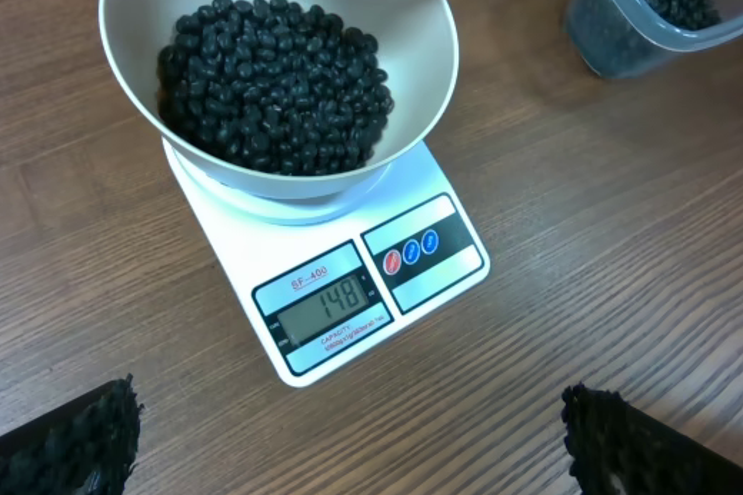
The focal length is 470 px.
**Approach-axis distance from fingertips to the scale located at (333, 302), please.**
156mm forward.

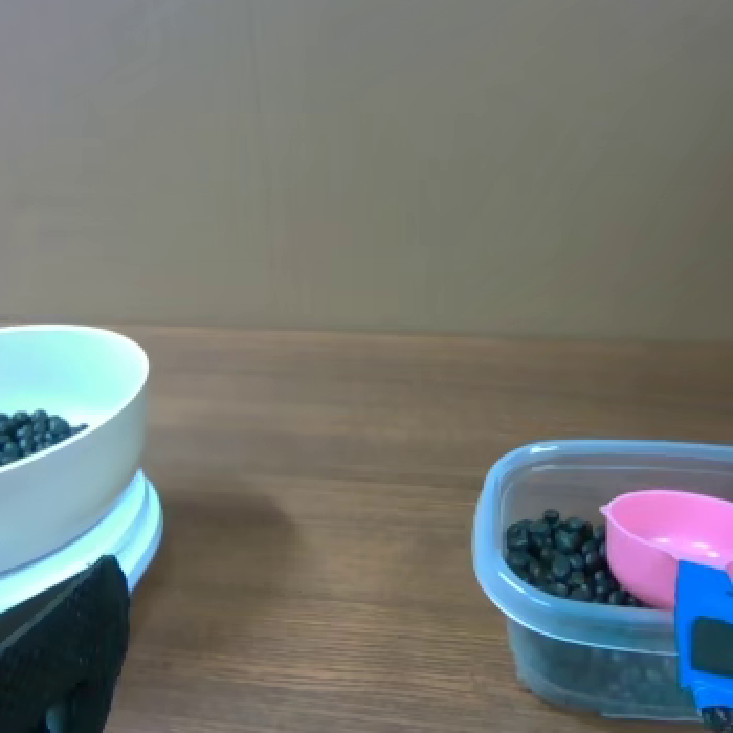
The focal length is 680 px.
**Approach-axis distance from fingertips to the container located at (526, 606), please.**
113mm forward.

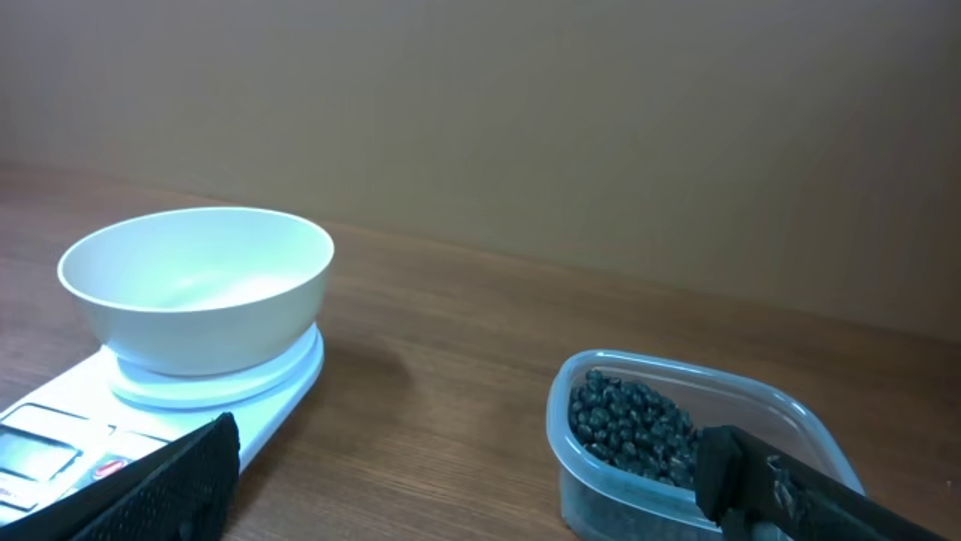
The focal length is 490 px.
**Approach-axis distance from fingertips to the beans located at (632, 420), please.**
147mm forward.

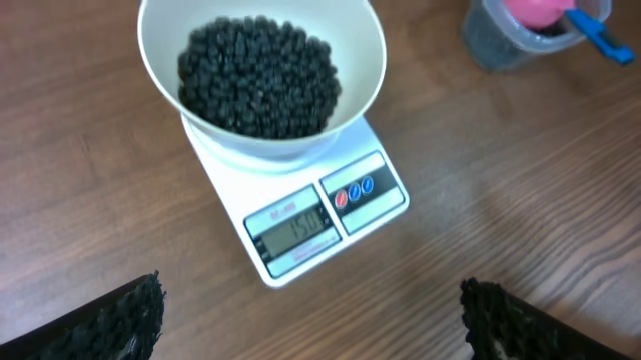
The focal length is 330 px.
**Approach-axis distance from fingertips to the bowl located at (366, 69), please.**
197mm forward.

